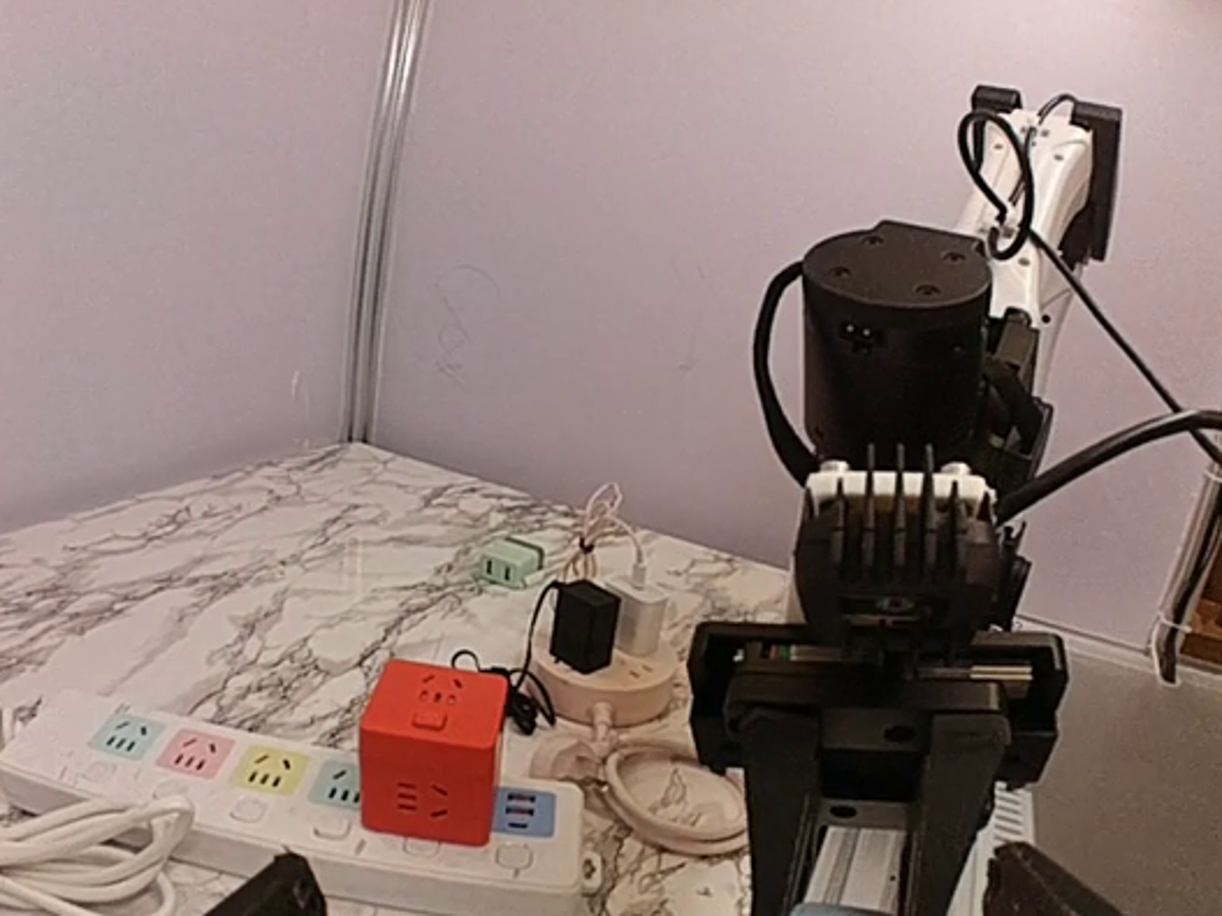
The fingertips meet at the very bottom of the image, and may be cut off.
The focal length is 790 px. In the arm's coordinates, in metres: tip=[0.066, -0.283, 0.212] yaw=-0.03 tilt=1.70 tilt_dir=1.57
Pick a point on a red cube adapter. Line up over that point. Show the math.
Red cube adapter: at (434, 720)
Spot straight below the gripper: below the picture
Gap right in the picture ≈ -0.074 m
Gap up in the picture ≈ 0.196 m
Picture right, in the arm's axes = (cos(yaw), sin(yaw)) = (cos(-0.03), sin(-0.03)) = (1.000, -0.030)
Picture up, in the arm's axes = (-sin(yaw), cos(yaw)) = (0.030, 1.000)
Move = gap right × picture right + gap up × picture up = -0.074 × (1.000, -0.030) + 0.196 × (0.030, 1.000) = (-0.068, 0.198) m
Goal = tip + move = (0.066, -0.283) + (-0.068, 0.198) = (-0.002, -0.085) m
Length of the move = √((-0.068)² + 0.198²) = 0.209 m
Already lined up (within 0.02 m)? 0.209 ≥ 0.02, so no
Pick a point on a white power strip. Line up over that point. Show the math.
White power strip: at (270, 796)
Spot straight below the gripper: below the picture
Gap right in the picture ≈ -0.154 m
Gap up in the picture ≈ 0.190 m
Picture right, in the arm's axes = (cos(yaw), sin(yaw)) = (cos(-0.03), sin(-0.03)) = (1.000, -0.030)
Picture up, in the arm's axes = (-sin(yaw), cos(yaw)) = (0.030, 1.000)
Move = gap right × picture right + gap up × picture up = -0.154 × (1.000, -0.030) + 0.190 × (0.030, 1.000) = (-0.148, 0.195) m
Goal = tip + move = (0.066, -0.283) + (-0.148, 0.195) = (-0.082, -0.088) m
Length of the move = √((-0.148)² + 0.195²) = 0.245 m
Already lined up (within 0.02 m)? 0.245 ≥ 0.02, so no
